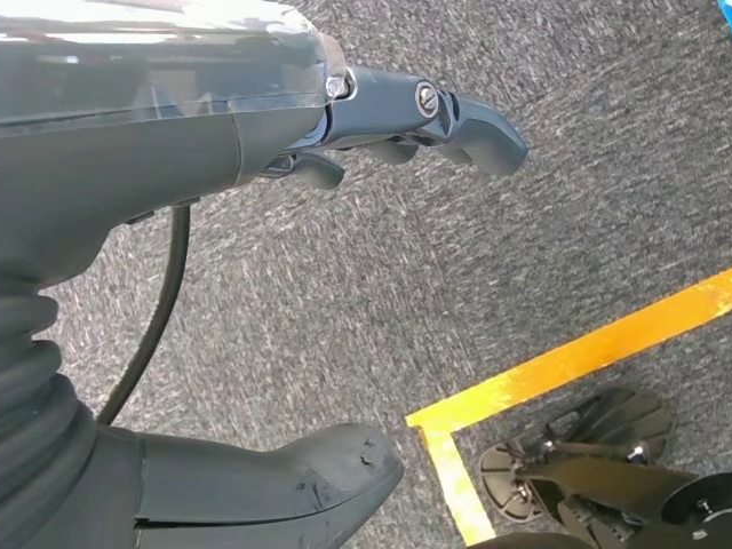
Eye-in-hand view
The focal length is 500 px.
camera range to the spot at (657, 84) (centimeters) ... 53.3
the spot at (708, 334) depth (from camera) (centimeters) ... 49.8
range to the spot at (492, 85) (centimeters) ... 60.4
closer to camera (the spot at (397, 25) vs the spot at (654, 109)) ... spot at (654, 109)
